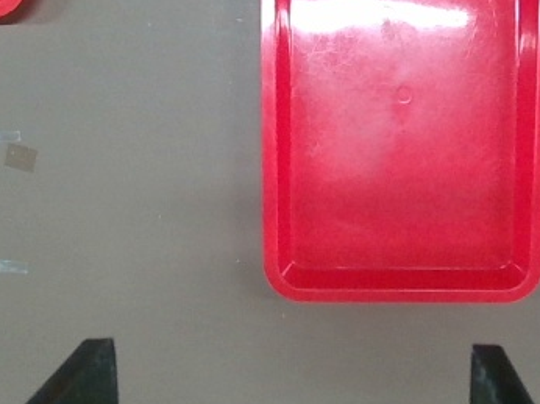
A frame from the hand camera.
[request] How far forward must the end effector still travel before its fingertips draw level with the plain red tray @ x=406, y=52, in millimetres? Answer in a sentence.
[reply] Moving straight along its axis, the tool tip reaches the level of the plain red tray @ x=406, y=52 after 423 millimetres.
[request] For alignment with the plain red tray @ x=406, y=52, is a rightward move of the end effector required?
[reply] yes
